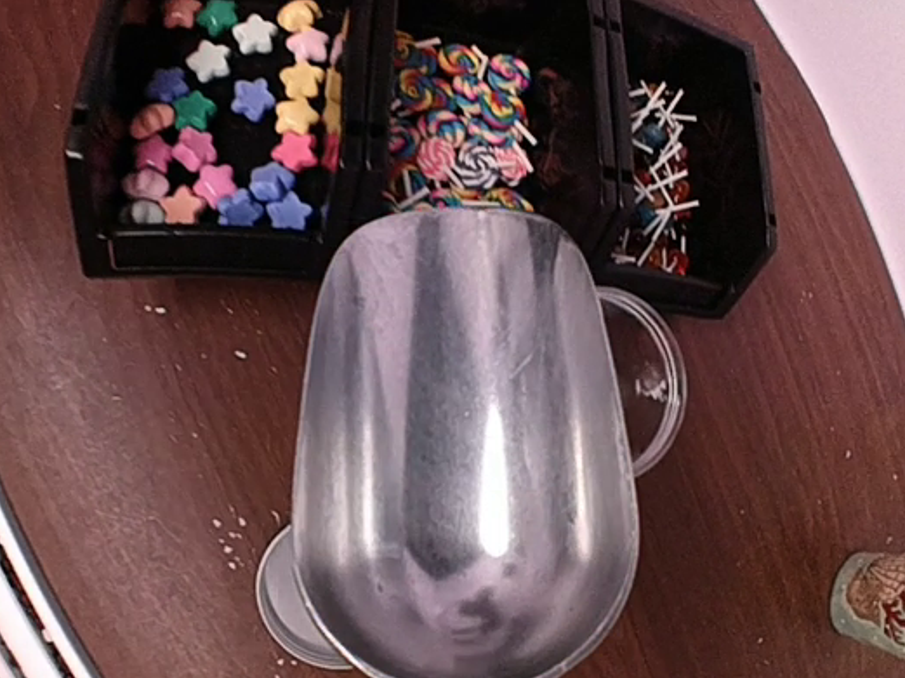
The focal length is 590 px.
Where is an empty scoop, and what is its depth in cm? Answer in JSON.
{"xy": [468, 477], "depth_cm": 9.3}
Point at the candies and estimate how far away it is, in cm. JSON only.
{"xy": [454, 122], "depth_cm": 29.8}
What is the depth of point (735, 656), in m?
0.377
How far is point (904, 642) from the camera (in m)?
0.327
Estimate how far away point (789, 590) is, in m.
0.395
